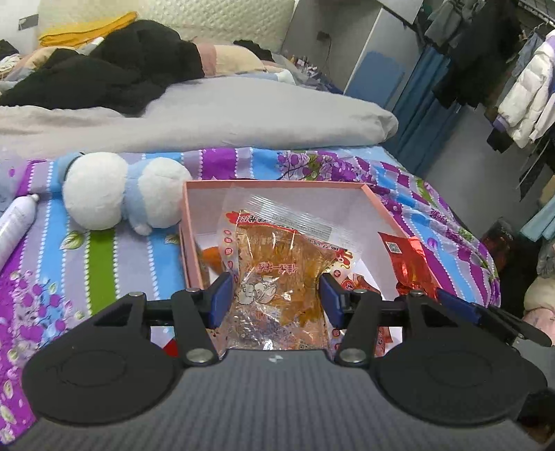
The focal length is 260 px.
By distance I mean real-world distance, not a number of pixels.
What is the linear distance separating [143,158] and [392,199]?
625mm

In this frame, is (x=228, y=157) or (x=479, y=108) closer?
(x=228, y=157)

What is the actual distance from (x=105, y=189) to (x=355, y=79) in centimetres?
188.8

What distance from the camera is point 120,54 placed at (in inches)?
22.12

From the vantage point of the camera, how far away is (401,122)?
2184mm

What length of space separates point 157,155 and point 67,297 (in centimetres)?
31.9

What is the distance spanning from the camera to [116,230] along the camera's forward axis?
1.235 feet

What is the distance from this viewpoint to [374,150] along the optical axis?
96.1 cm

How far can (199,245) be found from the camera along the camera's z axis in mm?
415

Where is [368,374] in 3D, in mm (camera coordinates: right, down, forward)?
(22, 38, 52)

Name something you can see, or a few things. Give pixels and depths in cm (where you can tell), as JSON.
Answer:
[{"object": "pink box", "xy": [278, 185], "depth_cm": 41.0}, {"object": "grey duvet", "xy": [208, 115], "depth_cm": 60.9}, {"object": "white bottle", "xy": [17, 222]}]

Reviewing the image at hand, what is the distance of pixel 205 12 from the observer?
1.260 m

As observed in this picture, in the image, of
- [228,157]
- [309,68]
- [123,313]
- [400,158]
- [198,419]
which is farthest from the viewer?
[400,158]

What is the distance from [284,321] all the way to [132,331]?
0.085m

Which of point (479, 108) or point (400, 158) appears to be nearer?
point (479, 108)

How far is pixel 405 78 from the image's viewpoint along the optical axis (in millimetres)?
1932

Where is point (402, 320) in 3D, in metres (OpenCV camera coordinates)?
(0.050, 0.041, 0.089)

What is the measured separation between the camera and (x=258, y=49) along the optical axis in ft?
4.019
